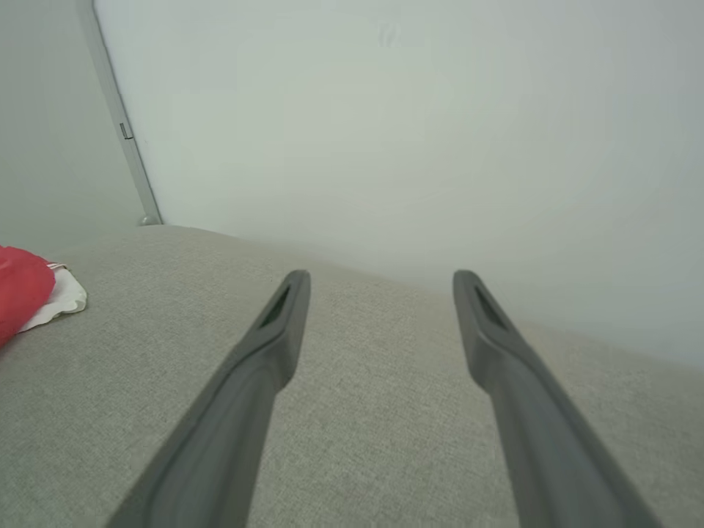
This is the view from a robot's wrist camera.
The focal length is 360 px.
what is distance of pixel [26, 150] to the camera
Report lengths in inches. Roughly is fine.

27 inches

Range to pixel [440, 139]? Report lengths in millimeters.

461 millimeters

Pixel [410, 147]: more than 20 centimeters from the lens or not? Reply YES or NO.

YES

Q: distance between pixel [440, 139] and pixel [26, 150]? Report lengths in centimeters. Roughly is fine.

77 centimeters

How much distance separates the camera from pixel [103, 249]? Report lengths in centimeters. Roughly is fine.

50 centimeters

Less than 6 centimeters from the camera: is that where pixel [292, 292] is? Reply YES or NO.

NO

